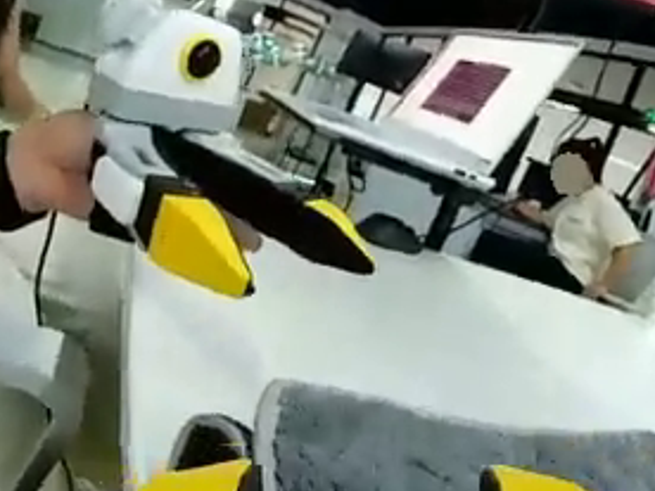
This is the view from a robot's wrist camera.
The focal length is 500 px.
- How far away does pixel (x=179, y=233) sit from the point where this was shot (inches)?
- ~6.5 in
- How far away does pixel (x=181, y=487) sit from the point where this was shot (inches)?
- ~3.7 in
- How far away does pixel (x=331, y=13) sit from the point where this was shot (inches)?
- ~157.8 in
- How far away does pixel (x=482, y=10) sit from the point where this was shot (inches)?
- ~126.8 in
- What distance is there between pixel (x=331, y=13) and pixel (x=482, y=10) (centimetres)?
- ~138.1 cm
